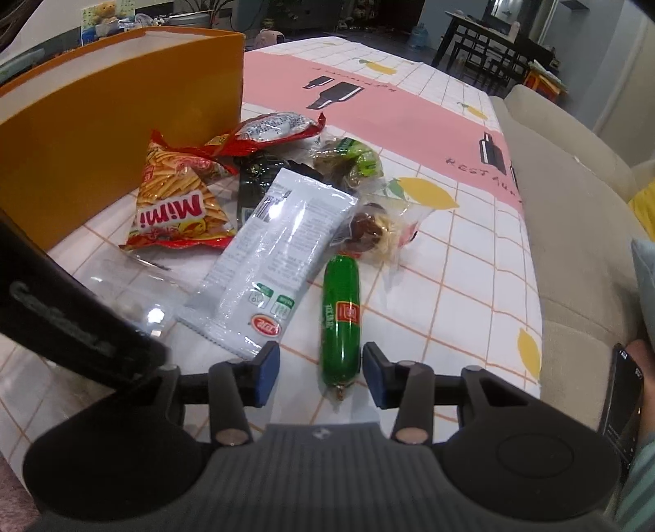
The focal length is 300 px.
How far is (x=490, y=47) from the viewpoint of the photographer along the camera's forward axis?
2317 mm

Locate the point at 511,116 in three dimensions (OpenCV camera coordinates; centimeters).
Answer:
(56.9, -47.9, 70.0)

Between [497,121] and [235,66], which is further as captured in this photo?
[497,121]

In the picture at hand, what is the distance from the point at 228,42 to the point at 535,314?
1.187 ft

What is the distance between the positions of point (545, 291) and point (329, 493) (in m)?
0.31

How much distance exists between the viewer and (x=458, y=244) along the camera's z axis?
9.94 inches

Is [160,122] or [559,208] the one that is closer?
[160,122]

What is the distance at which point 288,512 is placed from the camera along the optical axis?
0.116 ft

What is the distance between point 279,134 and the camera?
24.1cm

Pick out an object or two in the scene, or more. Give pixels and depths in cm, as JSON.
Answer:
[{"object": "green sausage", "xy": [341, 319], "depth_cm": 16.5}, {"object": "orange box", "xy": [123, 135], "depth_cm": 18.3}, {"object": "beige sofa", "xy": [573, 205], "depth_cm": 38.6}, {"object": "checked tablecloth", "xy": [471, 287], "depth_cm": 22.5}]

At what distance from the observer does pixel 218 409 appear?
0.07 m

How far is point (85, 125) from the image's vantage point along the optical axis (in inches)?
5.82

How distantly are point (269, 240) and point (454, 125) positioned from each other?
42.2 centimetres

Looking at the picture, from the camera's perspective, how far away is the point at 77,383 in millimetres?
127

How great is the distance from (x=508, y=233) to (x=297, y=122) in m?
0.24

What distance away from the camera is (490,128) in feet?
1.59

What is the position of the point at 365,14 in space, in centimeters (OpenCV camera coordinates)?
(69.0, -423.4, 357.0)

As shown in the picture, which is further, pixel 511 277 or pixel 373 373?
pixel 511 277
